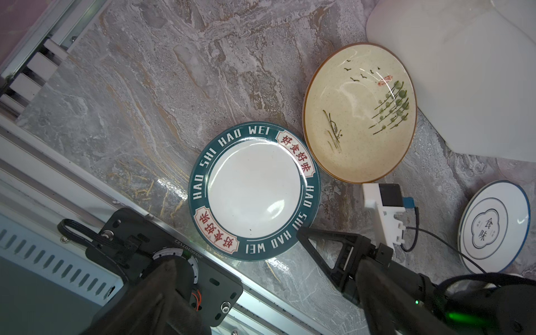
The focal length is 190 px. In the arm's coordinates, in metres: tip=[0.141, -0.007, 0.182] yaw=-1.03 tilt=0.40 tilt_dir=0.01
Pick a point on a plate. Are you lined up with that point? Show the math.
Plate: at (254, 189)
Spot straight below the gripper: (237, 187)
Gap right in the image ~ 0.023 m
Gap up in the image ~ -0.004 m
Image right, in the arm's axes = (cos(yaw), sin(yaw)) = (cos(-1.03), sin(-1.03)) = (0.515, -0.857)
Image up, in the arm's axes = (-sin(yaw), cos(yaw)) = (0.857, 0.515)
Move = gap right * image right + gap up * image up = 0.023 * (0.515, -0.857) + (-0.004) * (0.857, 0.515) = (0.008, -0.022) m
Target = tip + move = (0.141, -0.007) + (0.008, -0.022) = (0.149, -0.029) m
Length of the move = sqrt(0.008**2 + (-0.022)**2) = 0.023 m
Lined up (within 0.02 m)? 0.023 >= 0.02, so no
